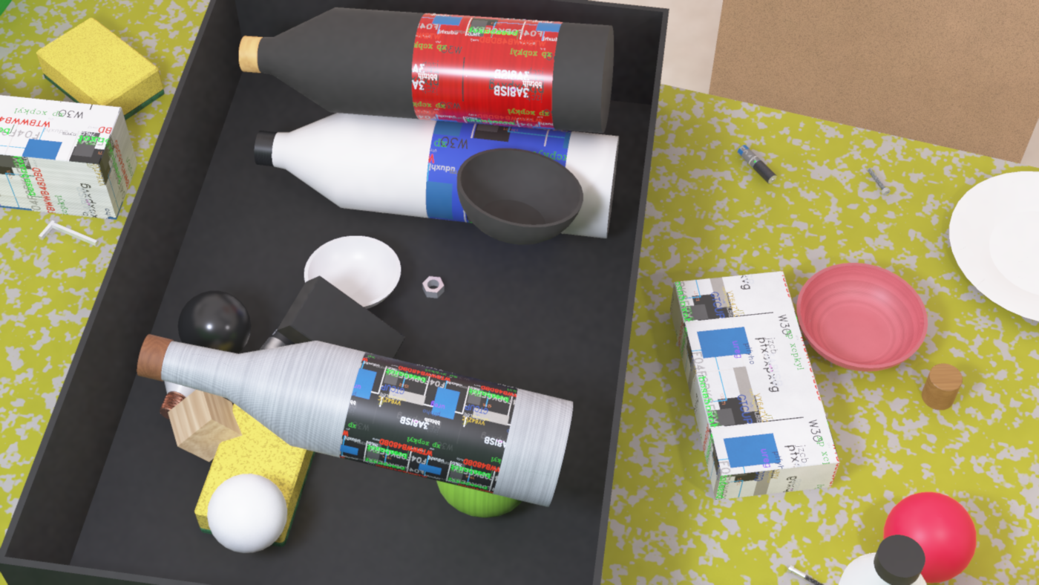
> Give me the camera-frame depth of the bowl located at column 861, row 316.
~129 centimetres
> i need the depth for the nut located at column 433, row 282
~130 centimetres
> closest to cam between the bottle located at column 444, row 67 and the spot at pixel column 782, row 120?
the bottle located at column 444, row 67
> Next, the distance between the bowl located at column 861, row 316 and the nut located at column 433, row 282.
~36 centimetres
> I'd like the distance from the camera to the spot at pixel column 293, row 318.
~119 centimetres
